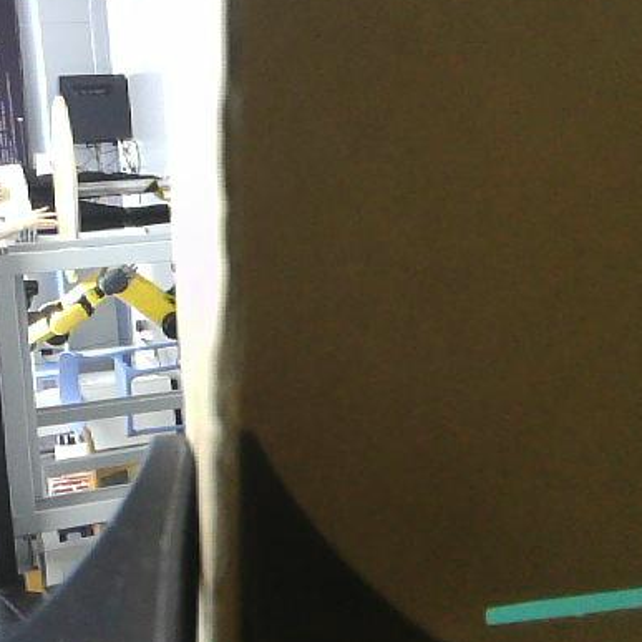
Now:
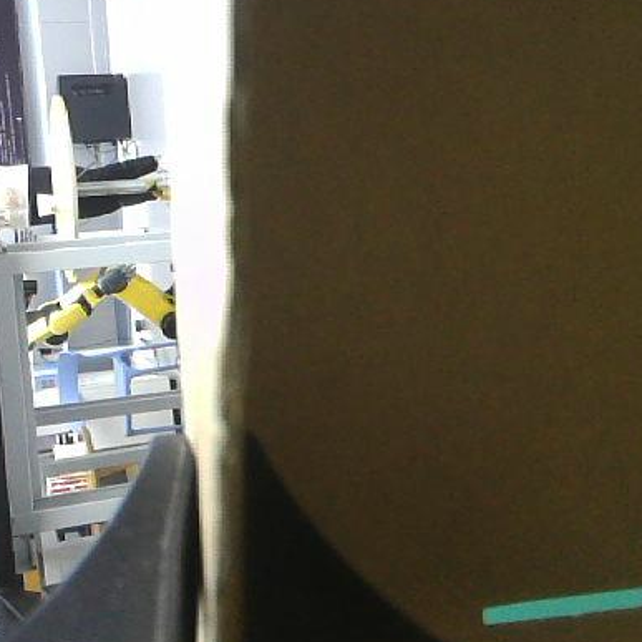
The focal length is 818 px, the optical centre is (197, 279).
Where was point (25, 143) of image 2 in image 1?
[26, 143]
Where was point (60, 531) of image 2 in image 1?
[62, 532]
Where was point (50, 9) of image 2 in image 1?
[51, 9]
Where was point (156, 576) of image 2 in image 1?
on the gripper
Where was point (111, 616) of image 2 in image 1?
on the gripper
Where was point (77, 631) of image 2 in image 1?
on the gripper
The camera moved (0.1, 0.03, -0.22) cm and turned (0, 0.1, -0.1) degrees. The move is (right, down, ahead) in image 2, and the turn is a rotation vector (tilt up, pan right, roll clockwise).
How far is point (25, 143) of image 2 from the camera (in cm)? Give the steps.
Same point in image 1: (26, 143)
Lens distortion: small
Corrected for the turn = (26, 143) rotated by (0, -0.1, 0.1) degrees = (25, 143)
Disparity in x = 25 − 25 = 0 px, too small to triangulate
Estimated depth ≈ 462.8 cm
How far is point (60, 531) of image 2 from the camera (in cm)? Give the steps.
Same point in image 1: (62, 532)
Lens distortion: small
Corrected for the turn = (62, 532) rotated by (0, -0.1, 0.1) degrees = (60, 532)
Disparity in y = 532 − 531 = 1 px, too small to triangulate
Estimated depth ≈ 165.7 cm
